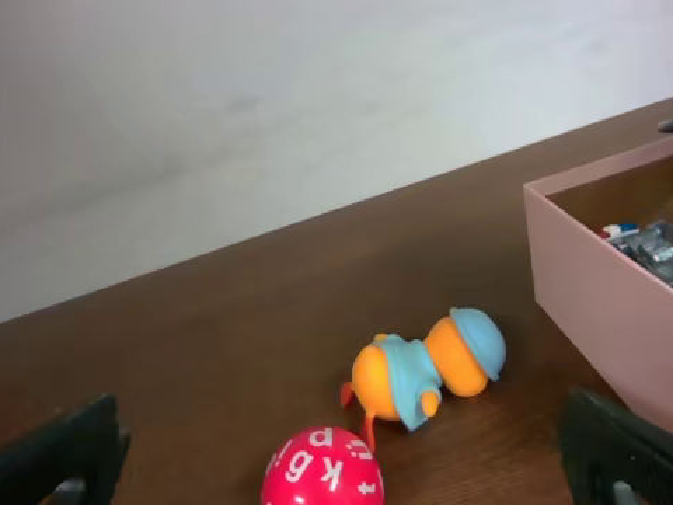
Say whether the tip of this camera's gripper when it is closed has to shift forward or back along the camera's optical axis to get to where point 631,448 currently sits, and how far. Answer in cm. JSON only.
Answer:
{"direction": "back", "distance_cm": 2.5}

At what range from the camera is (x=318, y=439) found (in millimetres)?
227

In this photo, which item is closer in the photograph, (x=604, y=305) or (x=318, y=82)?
(x=604, y=305)

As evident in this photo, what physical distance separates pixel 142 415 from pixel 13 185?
0.382m

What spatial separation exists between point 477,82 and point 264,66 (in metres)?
0.265

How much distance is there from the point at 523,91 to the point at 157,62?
451 mm

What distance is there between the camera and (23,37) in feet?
1.672

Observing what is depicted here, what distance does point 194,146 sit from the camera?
57.4cm

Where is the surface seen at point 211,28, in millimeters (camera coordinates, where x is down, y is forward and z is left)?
(-255, 520, 143)

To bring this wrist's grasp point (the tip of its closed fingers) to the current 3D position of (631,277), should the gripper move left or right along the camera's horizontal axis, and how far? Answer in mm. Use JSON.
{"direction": "right", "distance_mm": 138}

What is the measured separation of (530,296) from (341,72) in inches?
13.84

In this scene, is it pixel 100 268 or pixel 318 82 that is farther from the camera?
pixel 100 268

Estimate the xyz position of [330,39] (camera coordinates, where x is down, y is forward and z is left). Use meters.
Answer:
(-0.250, 0.534, 0.007)

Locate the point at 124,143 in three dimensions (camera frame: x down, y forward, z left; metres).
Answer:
(-0.134, 0.566, 0.262)

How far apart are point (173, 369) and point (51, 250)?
321mm

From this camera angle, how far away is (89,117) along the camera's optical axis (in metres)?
0.550

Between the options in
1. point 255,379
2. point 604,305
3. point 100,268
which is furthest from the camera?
point 100,268

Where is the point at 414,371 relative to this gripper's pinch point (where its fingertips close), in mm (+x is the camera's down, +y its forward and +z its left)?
(40, 188, -48)

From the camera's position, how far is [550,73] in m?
0.571

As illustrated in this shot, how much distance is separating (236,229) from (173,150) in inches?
5.07

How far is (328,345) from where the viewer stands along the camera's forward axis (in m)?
0.385

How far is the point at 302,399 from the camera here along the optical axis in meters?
0.341

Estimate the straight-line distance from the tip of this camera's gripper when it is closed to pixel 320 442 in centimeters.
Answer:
14.3

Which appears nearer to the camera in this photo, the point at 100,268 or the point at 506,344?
the point at 506,344

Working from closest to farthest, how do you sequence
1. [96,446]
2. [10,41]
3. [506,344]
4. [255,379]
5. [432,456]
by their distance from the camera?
[96,446] < [432,456] < [506,344] < [255,379] < [10,41]

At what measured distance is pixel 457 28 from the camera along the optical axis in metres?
0.540

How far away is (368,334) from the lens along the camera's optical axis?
1.251 feet
